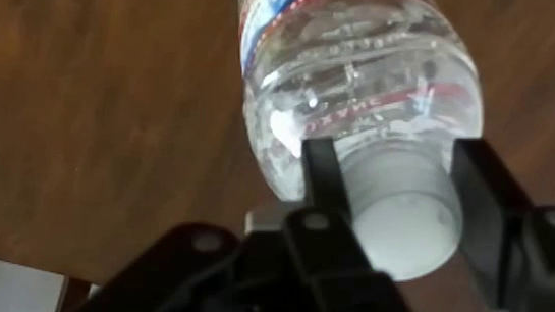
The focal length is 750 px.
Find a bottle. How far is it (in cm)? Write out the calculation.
Pixel: (348, 7)
Edge pixels: (250, 143), (445, 18)
Span in the image = √((445 − 250)² + (143 − 18)²) = 232 px
Actual span ≈ 6.2 cm
Depth = focal length × actual span / span in the image = 750 × 6.2 / 232 = 20.0 cm
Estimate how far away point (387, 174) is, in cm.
16.1
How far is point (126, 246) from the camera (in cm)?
80.6
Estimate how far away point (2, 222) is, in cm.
78.0
